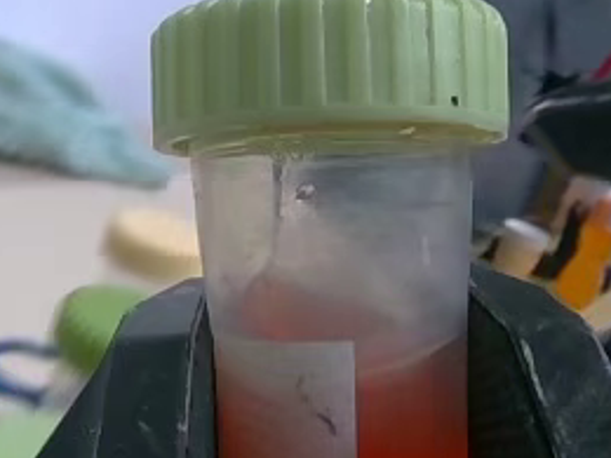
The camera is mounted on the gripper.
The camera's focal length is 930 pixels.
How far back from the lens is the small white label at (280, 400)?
8.0 cm
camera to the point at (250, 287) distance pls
8.1 cm
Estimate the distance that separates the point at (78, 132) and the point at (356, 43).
63.9 cm
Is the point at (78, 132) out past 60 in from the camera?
no
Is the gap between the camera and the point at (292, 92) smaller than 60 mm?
no
